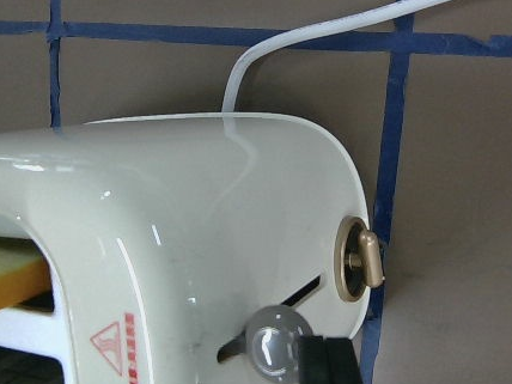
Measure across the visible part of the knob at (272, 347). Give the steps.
Real size ≈ 2.2 cm
Edge pixels: (265, 376), (284, 306)
Apparent size = √((284 − 265)² + (376 − 306)²) = 73 px
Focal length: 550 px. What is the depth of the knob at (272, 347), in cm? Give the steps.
Depth = focal length × real size ÷ apparent size = 550 × 2.2 ÷ 73 = 16.6 cm
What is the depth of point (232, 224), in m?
0.185
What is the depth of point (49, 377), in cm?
22.6
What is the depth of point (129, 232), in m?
0.161
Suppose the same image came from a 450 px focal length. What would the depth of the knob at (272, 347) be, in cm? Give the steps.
Depth = focal length × real size ÷ apparent size = 450 × 2.2 ÷ 73 = 13.6 cm
